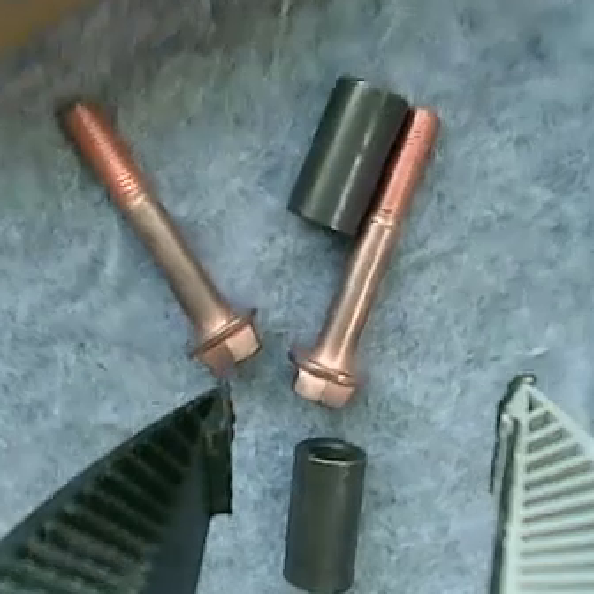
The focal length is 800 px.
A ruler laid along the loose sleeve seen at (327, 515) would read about 37 millimeters.
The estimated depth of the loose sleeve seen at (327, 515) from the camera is 189 millimeters.
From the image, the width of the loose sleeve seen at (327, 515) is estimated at 17 millimeters.
